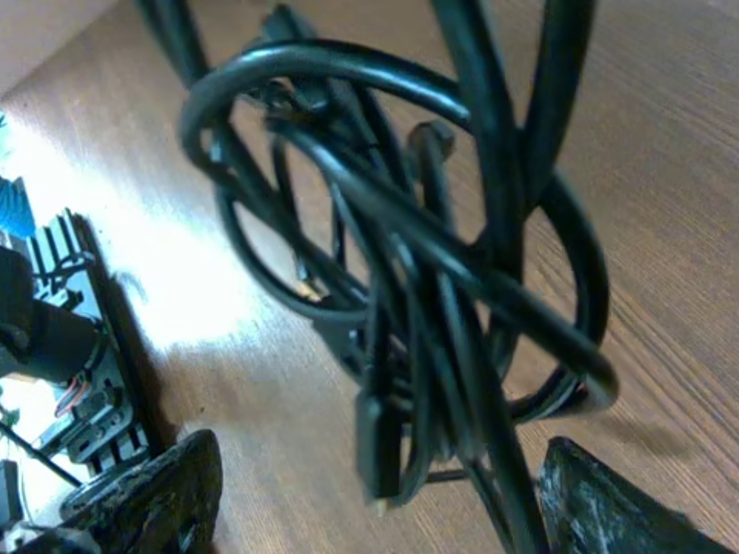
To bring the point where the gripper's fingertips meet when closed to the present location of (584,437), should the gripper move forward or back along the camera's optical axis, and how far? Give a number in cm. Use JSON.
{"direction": "forward", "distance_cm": 22.4}

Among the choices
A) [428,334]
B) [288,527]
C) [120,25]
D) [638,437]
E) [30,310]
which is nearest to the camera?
[428,334]

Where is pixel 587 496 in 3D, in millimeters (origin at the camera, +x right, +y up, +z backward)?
(32, -33, -73)

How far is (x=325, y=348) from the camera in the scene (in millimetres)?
411

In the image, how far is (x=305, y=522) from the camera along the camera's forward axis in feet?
1.186

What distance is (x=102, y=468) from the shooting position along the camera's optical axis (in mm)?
423

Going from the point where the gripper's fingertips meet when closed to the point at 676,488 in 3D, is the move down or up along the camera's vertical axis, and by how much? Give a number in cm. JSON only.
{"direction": "down", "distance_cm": 9.2}

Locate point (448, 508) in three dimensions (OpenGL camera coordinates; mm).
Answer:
(53, -155, -331)

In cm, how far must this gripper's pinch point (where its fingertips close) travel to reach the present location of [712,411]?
29.6

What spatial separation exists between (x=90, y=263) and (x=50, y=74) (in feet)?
1.374

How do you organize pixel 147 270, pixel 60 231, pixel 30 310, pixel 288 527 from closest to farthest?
1. pixel 288 527
2. pixel 30 310
3. pixel 147 270
4. pixel 60 231

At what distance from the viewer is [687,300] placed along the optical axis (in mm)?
329

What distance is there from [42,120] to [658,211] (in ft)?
2.542

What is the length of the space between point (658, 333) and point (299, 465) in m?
0.273

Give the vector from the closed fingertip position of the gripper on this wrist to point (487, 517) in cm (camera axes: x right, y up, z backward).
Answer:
(7.4, -12.1, -22.6)

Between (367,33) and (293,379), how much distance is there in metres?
0.383

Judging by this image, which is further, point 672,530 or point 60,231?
point 60,231

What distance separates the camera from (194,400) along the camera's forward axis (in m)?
0.437

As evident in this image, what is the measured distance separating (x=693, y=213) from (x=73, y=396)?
519 millimetres

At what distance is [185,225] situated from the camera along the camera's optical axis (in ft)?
1.725

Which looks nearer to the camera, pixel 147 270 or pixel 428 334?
pixel 428 334

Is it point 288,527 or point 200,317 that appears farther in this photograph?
point 200,317

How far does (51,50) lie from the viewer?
30.22 inches

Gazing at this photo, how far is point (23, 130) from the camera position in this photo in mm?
716

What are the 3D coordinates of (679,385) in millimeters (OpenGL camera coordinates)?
(198, -69, -311)

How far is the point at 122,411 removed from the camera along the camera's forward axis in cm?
42.4

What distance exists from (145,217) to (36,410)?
0.217 metres
